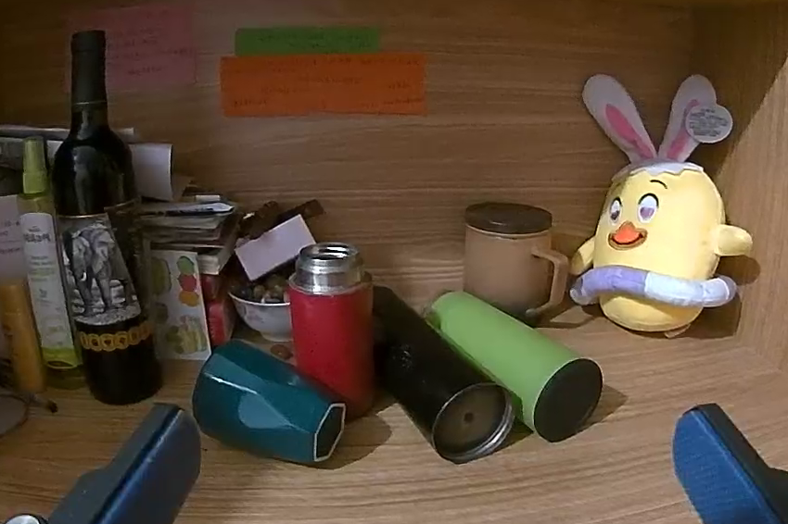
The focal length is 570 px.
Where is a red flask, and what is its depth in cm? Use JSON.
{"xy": [332, 322], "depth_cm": 39.4}
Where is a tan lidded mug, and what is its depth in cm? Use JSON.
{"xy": [510, 259], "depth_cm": 55.3}
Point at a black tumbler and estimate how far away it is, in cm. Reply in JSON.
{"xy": [439, 387], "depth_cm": 37.3}
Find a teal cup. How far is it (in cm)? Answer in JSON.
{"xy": [264, 417], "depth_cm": 35.1}
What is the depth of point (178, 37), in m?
0.514
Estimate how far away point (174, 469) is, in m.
0.092
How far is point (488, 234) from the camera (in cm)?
55.4
